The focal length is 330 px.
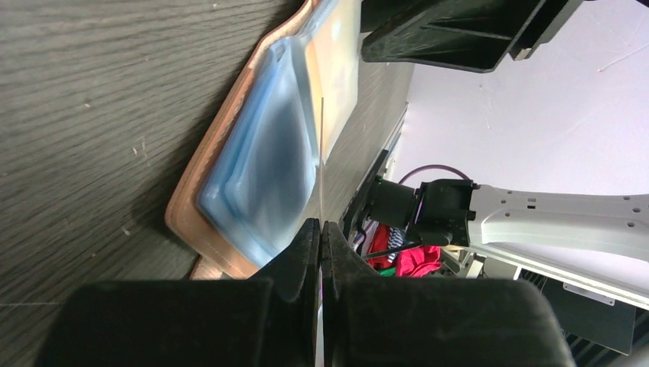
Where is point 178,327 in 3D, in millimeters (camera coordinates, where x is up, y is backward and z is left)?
(-14, -31, 14)

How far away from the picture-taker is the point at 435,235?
1.381 feet

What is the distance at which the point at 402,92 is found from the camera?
560 millimetres

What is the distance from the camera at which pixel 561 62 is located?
0.57m

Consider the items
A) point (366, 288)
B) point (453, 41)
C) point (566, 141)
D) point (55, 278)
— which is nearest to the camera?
point (366, 288)

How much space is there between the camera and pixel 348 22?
15.7 cm

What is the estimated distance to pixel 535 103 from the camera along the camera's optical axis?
24.24 inches

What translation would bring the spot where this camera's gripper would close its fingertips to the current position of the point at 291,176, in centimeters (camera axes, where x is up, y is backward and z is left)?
(2.2, -0.7, 1.3)

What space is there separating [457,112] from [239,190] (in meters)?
0.67

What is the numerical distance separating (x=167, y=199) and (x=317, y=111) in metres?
0.09

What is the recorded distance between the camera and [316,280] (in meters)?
0.09

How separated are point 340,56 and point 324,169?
0.338 ft

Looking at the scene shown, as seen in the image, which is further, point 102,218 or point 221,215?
point 221,215

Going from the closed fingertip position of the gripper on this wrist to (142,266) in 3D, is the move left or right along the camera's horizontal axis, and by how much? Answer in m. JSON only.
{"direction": "left", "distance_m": 0.051}

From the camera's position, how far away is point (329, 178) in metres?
0.27

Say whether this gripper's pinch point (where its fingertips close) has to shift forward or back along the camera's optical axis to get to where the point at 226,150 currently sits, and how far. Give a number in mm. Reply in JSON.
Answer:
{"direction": "back", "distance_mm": 47}

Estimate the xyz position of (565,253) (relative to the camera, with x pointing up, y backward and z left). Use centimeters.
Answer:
(-14.7, -71.2, -52.6)

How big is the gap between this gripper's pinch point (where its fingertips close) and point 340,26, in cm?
9.1

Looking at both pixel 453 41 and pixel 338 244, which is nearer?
pixel 338 244

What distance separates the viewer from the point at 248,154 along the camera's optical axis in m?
0.11

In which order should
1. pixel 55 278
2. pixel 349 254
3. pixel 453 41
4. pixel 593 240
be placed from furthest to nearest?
1. pixel 593 240
2. pixel 453 41
3. pixel 349 254
4. pixel 55 278

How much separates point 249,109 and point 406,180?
2.411 feet

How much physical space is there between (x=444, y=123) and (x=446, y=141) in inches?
1.71

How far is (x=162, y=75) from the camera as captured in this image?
3.28 inches

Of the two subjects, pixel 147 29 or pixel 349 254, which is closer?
pixel 147 29

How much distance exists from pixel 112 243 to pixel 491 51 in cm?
20.8

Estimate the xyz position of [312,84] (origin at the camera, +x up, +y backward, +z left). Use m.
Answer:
(0.045, -0.145, 0.005)
